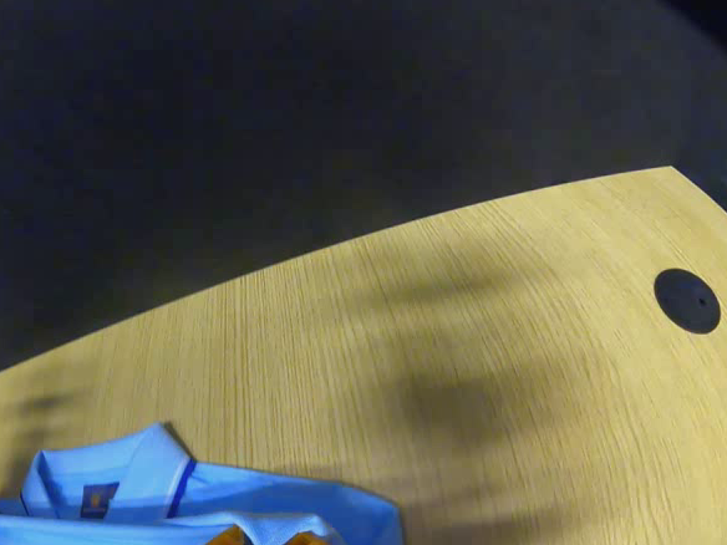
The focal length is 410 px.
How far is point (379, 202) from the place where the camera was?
262 millimetres

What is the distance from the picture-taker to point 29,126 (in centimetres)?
13.9

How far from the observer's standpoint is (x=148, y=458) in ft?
0.606

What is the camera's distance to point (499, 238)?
27.0 centimetres

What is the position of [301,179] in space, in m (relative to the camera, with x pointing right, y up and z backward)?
(-0.033, 0.063, -0.231)

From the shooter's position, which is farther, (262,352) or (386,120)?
(262,352)

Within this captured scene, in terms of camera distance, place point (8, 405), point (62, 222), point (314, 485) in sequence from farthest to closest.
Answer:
point (8, 405), point (62, 222), point (314, 485)

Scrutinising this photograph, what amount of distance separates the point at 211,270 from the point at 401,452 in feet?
0.644

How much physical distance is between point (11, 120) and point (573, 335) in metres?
0.324

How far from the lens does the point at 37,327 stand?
26.6 cm

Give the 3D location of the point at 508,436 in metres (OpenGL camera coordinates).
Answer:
(0.076, -0.084, -0.172)

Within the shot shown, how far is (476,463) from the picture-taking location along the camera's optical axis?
165 millimetres

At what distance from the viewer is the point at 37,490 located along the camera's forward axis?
17.0cm

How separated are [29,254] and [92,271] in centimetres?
5.1

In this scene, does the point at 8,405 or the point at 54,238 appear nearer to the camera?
the point at 54,238

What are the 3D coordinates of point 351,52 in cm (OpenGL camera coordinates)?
(0.4, 12.3, -17.0)

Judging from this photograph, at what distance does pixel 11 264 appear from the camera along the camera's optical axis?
20.2 cm

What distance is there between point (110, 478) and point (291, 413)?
0.436 ft

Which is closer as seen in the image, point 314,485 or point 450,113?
point 314,485

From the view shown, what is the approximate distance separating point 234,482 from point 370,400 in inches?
3.53

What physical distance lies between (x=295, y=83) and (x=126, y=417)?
26.3cm

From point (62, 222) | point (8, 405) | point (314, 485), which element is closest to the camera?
point (314, 485)

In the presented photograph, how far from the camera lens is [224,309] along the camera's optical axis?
0.916ft
